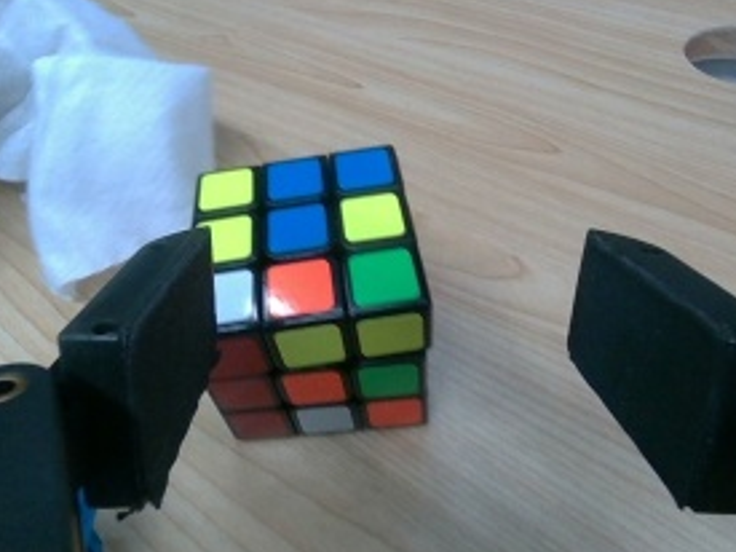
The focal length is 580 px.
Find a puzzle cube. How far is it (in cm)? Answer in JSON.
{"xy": [314, 288], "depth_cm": 13.1}
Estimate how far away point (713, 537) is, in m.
0.137
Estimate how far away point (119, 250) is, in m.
0.198
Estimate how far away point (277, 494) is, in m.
0.156
